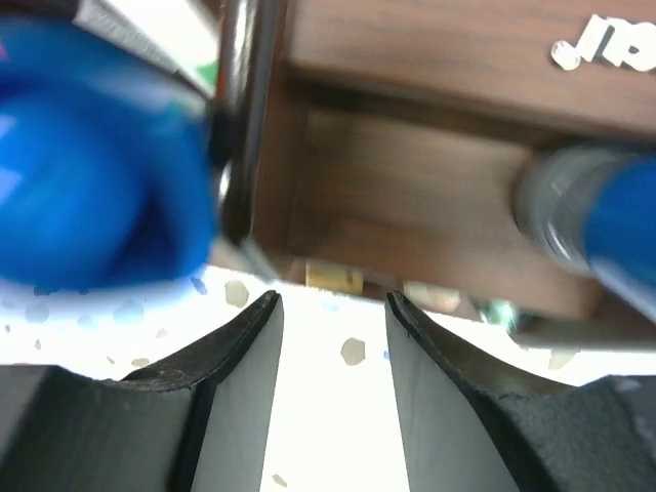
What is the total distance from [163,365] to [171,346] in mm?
162

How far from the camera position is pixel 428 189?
0.111 m

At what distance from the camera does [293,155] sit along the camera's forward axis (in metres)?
0.103

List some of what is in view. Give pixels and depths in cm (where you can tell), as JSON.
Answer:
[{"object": "blurred blue marker", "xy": [92, 196]}, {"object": "blue pen", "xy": [616, 221], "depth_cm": 7.3}]

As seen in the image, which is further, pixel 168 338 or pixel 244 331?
pixel 168 338

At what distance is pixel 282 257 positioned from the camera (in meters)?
0.110

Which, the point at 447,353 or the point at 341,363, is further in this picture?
the point at 341,363

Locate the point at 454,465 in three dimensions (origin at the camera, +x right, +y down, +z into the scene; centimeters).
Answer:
(2.0, 3.6, 6.7)

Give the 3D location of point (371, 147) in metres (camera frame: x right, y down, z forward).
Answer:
(0.010, -0.028, 0.109)

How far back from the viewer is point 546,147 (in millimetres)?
103

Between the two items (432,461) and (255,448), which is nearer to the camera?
(432,461)

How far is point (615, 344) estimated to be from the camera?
111 mm

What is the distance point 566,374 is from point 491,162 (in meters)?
0.161

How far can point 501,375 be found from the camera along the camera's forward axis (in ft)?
0.239

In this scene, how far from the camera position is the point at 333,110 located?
107 mm

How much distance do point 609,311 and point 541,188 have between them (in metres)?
0.045

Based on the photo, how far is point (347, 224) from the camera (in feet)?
0.379

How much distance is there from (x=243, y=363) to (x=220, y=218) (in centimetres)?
3.3
